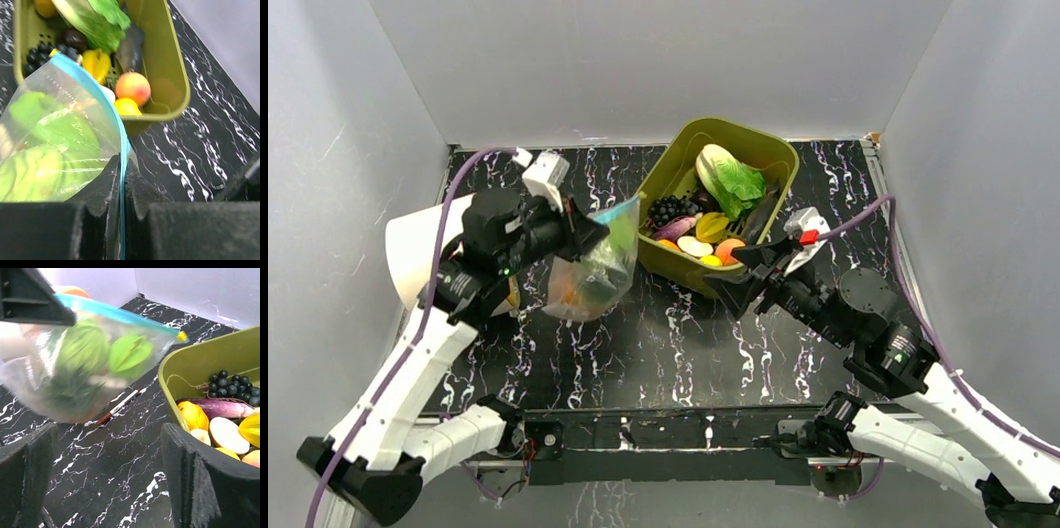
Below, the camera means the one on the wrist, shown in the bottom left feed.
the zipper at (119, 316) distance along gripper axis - 6.8 inches.
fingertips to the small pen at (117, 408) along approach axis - 11.0 inches.
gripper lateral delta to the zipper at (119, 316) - 0.3 inches to the right.
